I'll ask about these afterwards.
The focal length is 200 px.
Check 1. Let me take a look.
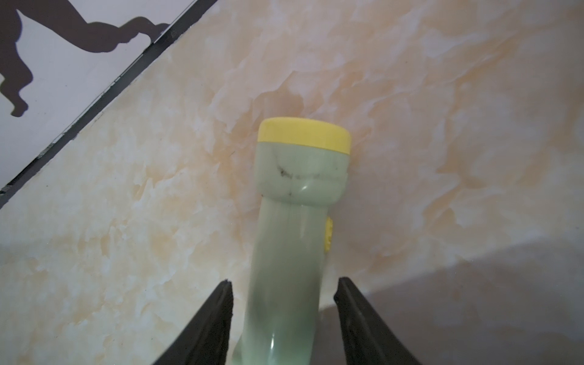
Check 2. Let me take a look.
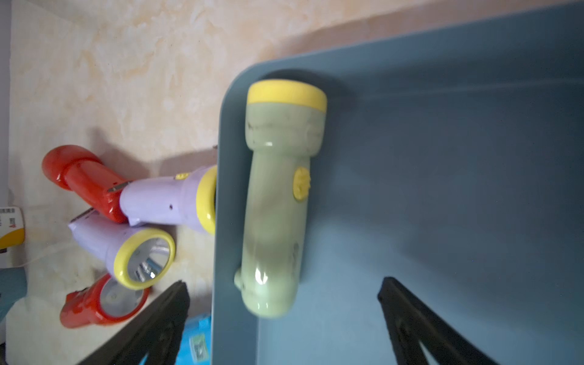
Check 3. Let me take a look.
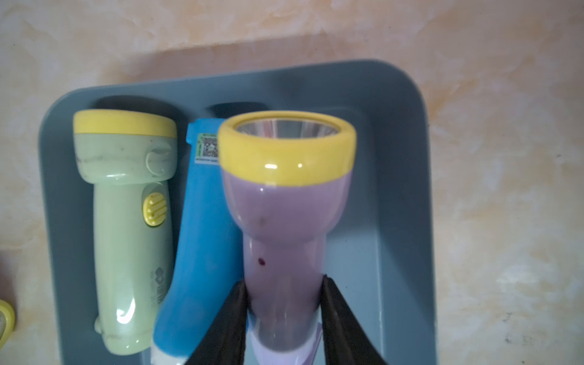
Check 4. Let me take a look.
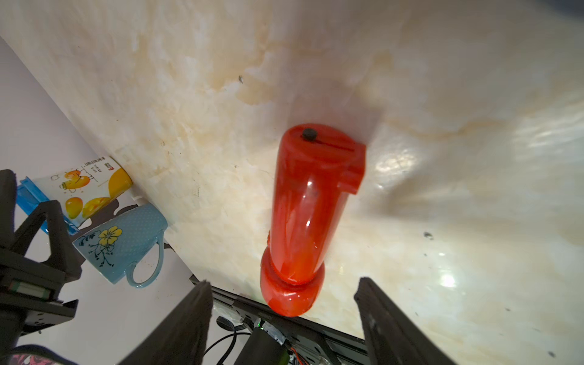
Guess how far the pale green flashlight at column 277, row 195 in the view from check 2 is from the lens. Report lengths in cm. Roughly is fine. Depth: 11 centimeters.
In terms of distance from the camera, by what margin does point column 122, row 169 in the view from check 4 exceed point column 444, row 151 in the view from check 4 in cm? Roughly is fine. Point column 122, row 169 in the view from check 4 is farther by 26 centimeters.
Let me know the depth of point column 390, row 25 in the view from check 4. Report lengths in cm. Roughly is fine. Roughly 7 centimeters from the viewpoint.
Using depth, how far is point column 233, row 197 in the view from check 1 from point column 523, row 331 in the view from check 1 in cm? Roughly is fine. 15 centimeters or so.
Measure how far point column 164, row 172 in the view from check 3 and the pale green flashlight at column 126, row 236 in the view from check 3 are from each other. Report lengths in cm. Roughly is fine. Approximately 4 centimeters.
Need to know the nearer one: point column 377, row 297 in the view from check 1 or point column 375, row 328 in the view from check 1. I'd say point column 375, row 328 in the view from check 1.
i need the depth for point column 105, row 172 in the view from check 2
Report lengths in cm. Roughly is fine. 21 centimeters from the camera.
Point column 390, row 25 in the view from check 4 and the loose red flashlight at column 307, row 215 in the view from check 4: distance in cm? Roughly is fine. Straight line: 7 centimeters.
